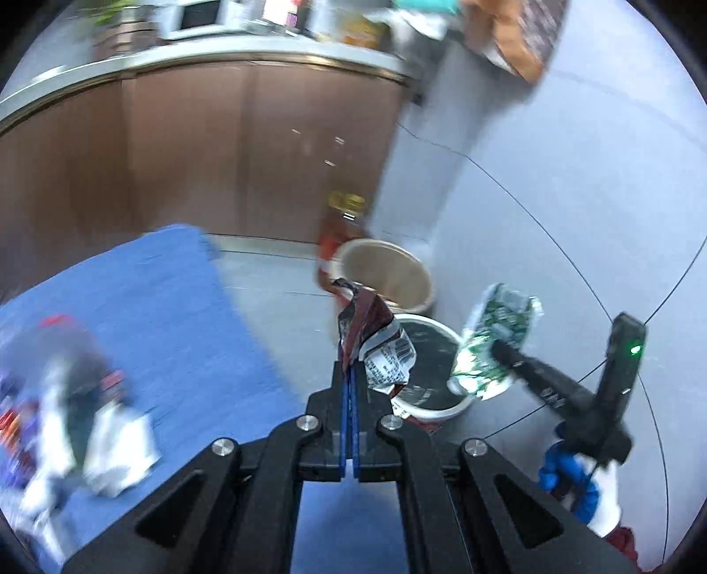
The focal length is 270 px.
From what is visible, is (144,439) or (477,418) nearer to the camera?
(144,439)

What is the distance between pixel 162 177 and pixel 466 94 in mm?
964

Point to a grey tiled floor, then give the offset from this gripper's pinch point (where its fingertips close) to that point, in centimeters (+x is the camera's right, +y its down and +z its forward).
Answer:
[274,309], offset (-25.0, 0.6, 74.1)

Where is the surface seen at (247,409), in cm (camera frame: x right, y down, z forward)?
(-9.4, 10.4, 22.2)

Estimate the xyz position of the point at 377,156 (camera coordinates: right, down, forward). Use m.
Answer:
(0.085, -0.442, 0.766)

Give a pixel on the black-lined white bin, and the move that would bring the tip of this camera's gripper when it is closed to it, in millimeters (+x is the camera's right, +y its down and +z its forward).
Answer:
(435, 413), offset (142, 158, 273)

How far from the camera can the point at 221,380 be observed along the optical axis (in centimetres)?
23.3

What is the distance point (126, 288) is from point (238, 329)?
176 mm

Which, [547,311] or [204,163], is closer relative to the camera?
[547,311]

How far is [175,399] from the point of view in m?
0.206

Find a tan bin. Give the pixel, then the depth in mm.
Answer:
[398, 274], 821 mm

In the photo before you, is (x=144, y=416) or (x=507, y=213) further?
(x=507, y=213)

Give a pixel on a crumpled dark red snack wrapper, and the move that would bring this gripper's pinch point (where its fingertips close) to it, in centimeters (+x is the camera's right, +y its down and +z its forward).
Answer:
[376,340], offset (1.4, -1.2, 1.0)

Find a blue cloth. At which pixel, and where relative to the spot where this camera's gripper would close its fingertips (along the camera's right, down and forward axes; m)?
(155, 318), offset (-0.224, -0.010, 0.122)

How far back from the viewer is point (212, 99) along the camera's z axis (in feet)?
1.833

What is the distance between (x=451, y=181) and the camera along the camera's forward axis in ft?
2.178

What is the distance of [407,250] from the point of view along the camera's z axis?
818mm

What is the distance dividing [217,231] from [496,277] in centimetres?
93.3

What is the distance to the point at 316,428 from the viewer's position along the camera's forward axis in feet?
0.246

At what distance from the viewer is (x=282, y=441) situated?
6.8 cm

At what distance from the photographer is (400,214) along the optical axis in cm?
74.4

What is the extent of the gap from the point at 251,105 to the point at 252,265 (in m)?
0.583
